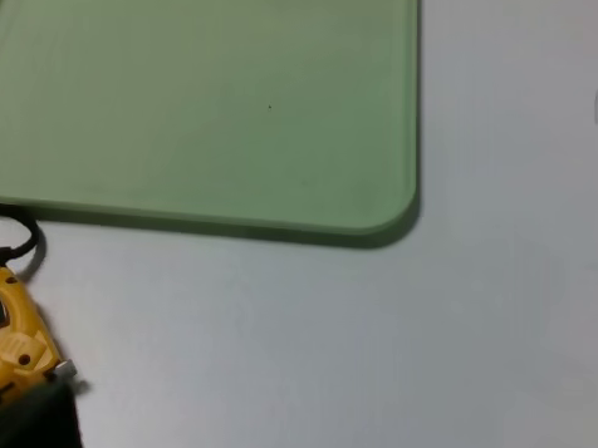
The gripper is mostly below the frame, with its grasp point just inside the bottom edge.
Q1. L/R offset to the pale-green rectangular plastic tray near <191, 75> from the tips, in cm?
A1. 9.6 centimeters to the left

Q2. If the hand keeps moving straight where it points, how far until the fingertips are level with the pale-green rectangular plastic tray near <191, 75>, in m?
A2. roughly 0.367 meters

